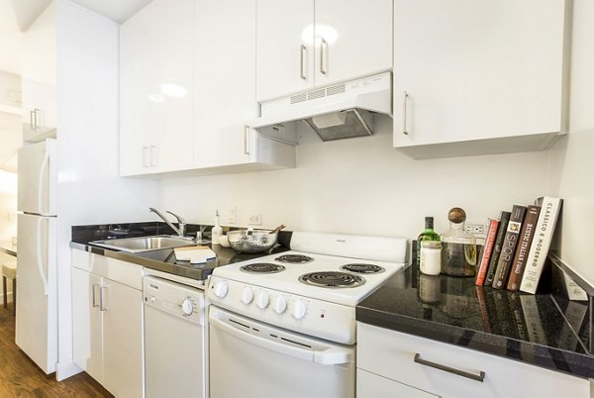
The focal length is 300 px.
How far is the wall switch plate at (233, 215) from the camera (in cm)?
206.8
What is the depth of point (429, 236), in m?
1.19
